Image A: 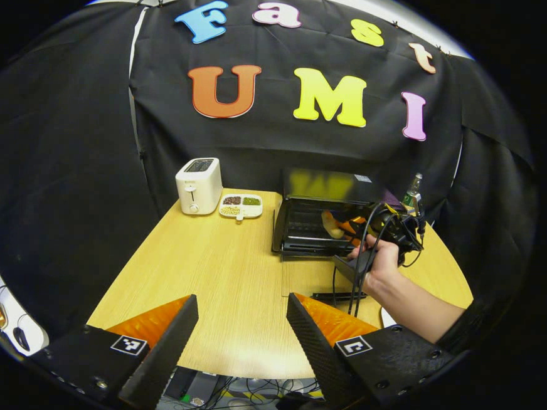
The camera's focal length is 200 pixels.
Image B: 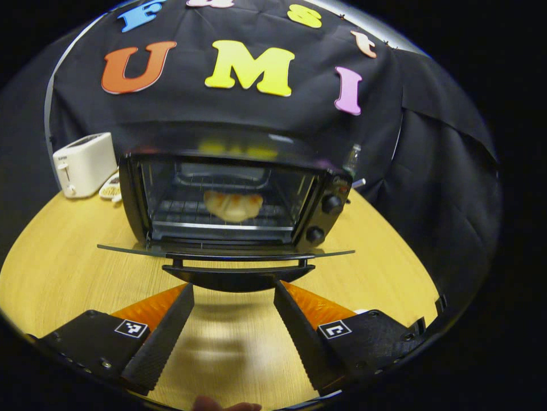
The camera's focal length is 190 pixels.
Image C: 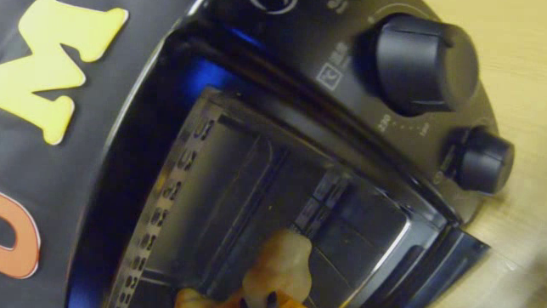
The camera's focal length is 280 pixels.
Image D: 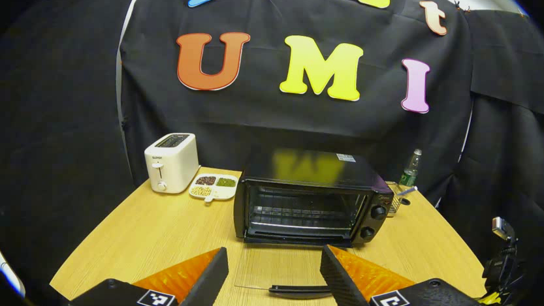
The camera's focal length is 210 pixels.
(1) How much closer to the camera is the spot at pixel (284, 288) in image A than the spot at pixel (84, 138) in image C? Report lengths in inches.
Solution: 3.4
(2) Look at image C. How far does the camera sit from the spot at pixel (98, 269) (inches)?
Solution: 2.7
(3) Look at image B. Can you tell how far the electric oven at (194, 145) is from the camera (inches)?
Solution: 8.2
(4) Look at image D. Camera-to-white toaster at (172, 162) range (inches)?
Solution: 21.0
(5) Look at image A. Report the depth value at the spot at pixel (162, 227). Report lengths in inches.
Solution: 20.7
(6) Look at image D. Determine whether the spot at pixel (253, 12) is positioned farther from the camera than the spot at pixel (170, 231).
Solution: Yes.
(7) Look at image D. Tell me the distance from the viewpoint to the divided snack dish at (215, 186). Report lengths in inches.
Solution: 24.3
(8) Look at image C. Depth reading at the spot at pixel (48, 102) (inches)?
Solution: 17.4
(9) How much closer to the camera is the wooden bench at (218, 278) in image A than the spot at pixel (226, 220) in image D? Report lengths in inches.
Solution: 3.5
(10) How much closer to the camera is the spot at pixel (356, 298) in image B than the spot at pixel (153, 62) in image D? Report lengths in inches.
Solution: 16.1
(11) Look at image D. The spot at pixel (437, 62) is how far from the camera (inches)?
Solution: 24.8
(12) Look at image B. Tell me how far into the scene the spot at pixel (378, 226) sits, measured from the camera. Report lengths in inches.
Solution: 19.0
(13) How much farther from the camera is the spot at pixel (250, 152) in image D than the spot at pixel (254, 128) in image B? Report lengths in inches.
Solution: 8.6
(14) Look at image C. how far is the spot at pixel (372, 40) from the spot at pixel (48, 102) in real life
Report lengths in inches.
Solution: 25.7
